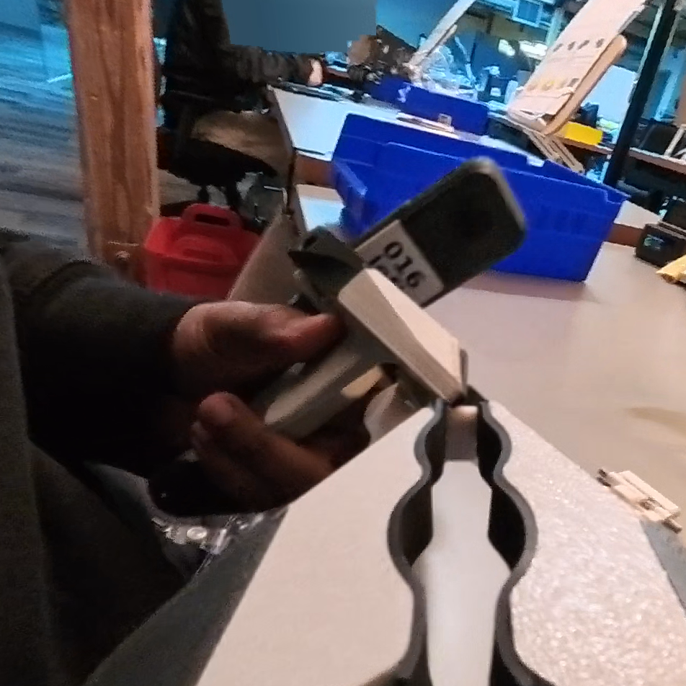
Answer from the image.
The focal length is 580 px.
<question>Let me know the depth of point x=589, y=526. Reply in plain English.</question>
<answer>From where the picture was taken, point x=589, y=526 is about 8.3cm away.</answer>
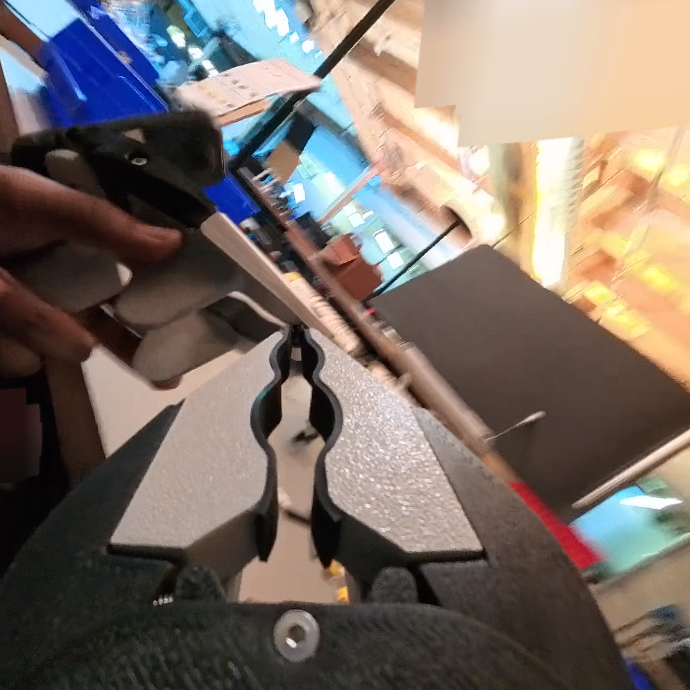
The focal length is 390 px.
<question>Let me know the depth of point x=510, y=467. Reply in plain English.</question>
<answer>From where the picture was taken, point x=510, y=467 is about 57.0cm away.</answer>
